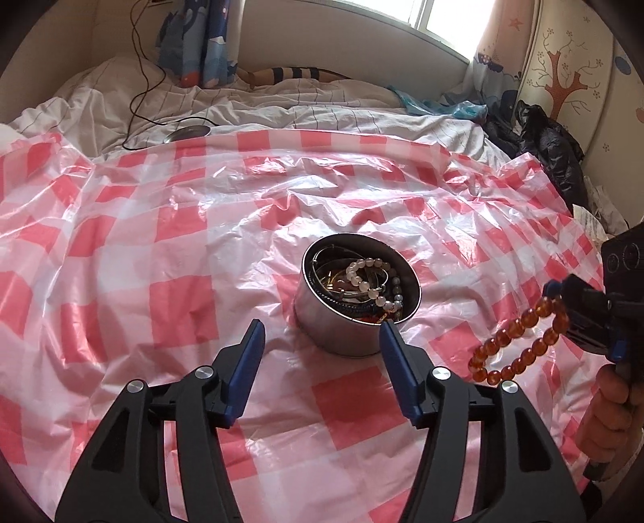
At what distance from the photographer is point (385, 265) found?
22.1 cm

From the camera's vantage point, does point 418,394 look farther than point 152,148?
No

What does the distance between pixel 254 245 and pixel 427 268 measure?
0.614 feet

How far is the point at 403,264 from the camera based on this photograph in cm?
21.2

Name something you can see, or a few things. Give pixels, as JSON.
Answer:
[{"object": "amber bracelet", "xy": [519, 342]}, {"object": "tin", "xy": [356, 318]}]

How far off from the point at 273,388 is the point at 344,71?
1.10 m

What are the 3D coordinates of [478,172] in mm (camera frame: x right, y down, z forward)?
(454, -256, 571)

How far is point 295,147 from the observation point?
40.9 centimetres

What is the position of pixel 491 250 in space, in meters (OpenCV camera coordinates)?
(0.250, -0.016, 0.299)

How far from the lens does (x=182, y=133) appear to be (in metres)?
0.40

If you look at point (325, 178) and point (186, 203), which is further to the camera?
point (325, 178)

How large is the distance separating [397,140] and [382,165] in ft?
0.30

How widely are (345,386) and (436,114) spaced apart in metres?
1.10

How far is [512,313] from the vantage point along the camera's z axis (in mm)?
236

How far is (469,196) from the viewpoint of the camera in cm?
46.0

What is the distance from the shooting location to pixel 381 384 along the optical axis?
0.17 m

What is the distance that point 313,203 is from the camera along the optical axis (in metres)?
0.31

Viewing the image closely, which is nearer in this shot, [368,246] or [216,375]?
[216,375]
